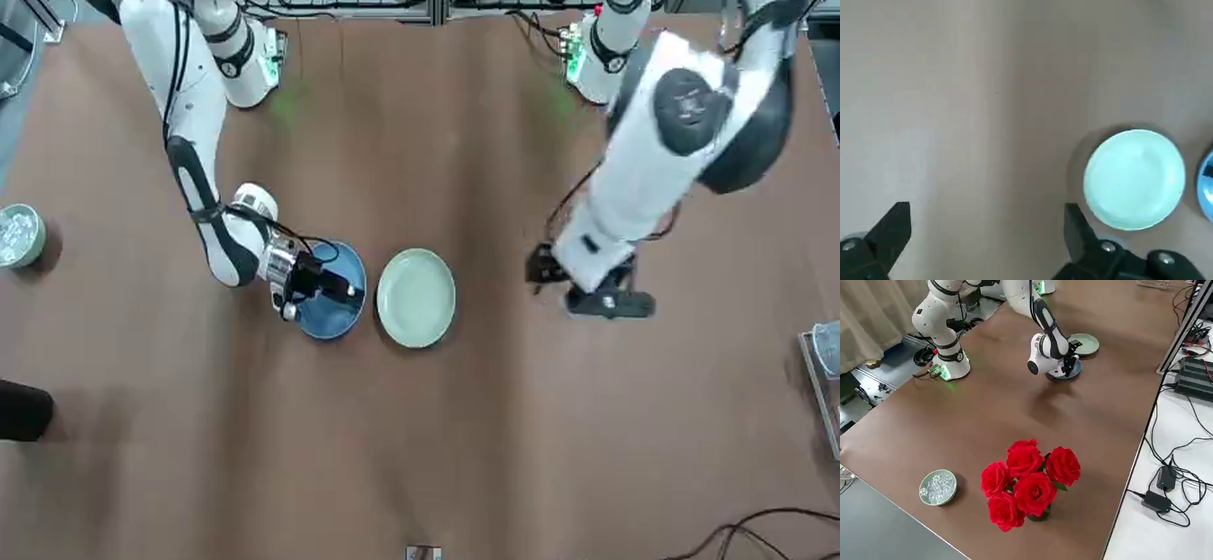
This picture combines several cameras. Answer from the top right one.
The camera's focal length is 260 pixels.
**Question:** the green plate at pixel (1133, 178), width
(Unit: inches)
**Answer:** 8.0 inches wide.

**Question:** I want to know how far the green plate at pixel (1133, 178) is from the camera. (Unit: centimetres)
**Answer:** 51.0 centimetres.

